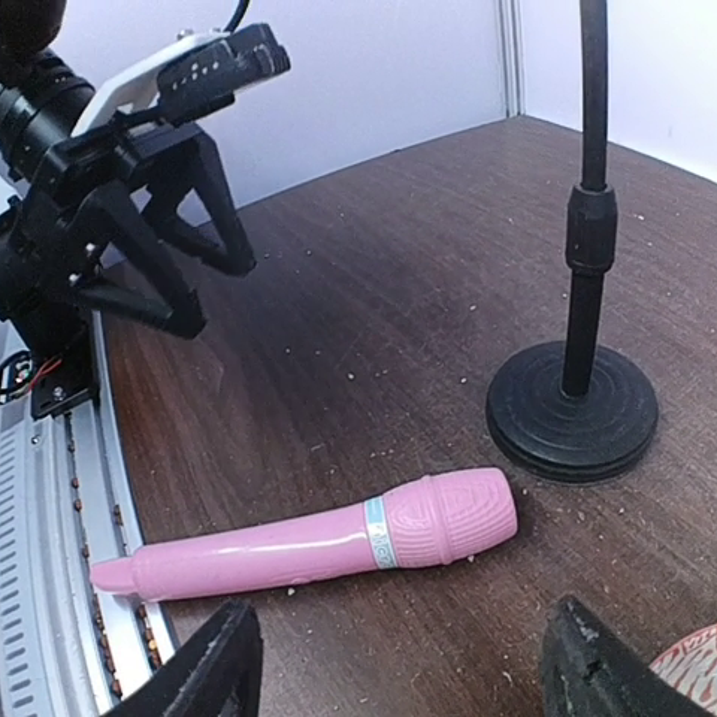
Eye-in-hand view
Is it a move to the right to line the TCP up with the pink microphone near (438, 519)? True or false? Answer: true
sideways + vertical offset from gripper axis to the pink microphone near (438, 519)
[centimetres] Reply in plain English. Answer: To line the gripper up with the pink microphone near (438, 519) in its own frame, it should move 1.9 cm right and 7.0 cm down.
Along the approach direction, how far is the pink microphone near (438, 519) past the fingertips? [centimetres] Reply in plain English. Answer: Moving straight along its axis, the tool tip reaches the level of the pink microphone near (438, 519) after 11.0 cm.
